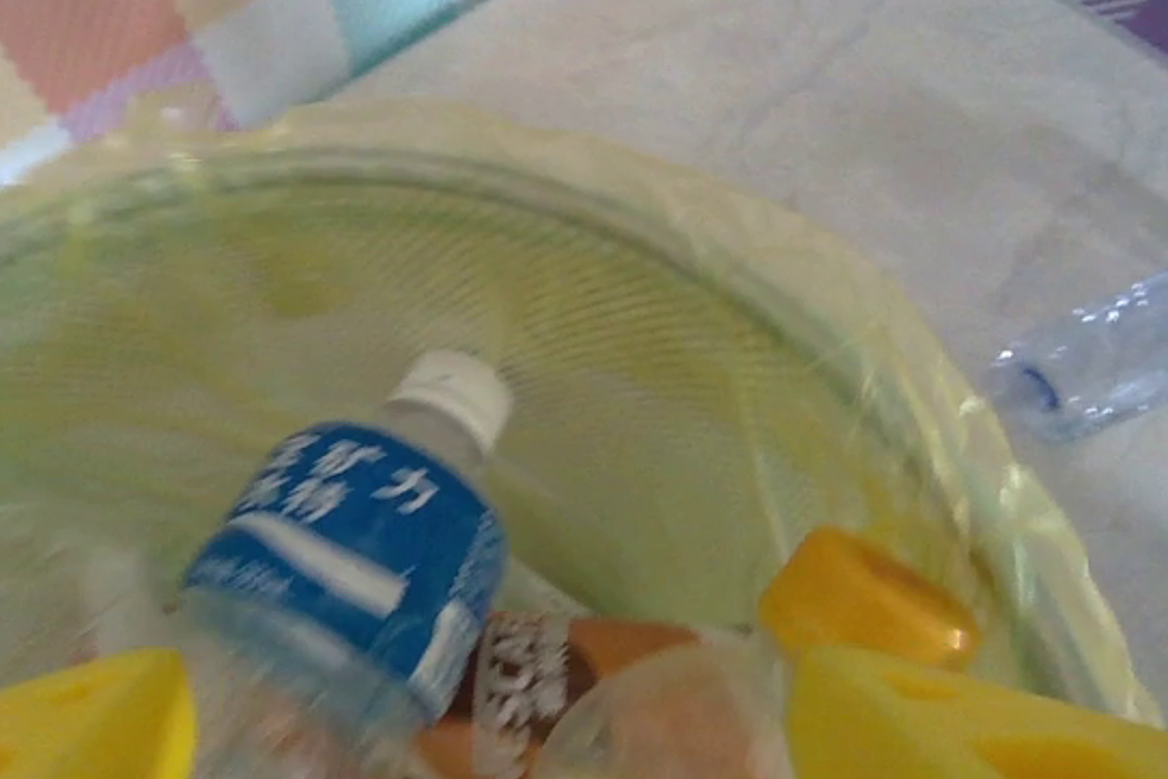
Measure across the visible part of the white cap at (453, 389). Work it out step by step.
Physical size ≈ 2.9 cm
Edges: (413, 366), (507, 420)
Size in pixels = √((507 − 413)² + (420 − 366)²) = 108 px
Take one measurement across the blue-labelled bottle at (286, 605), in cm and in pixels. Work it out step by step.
Physical size ≈ 6.3 cm
Edges: (190, 564), (459, 679)
Size in pixels = √((459 − 190)² + (679 − 564)²) = 293 px
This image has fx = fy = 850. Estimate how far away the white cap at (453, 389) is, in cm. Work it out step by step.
Distance = focal length × physical size ÷ size in pixels = 850 × 2.9 ÷ 108 = 22.8 cm
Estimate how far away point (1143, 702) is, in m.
0.121
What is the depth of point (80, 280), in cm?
18.3
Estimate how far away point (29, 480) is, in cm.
21.4
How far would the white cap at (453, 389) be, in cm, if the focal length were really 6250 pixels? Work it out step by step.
Distance = focal length × physical size ÷ size in pixels = 6250 × 2.9 ÷ 108 = 167.8 cm
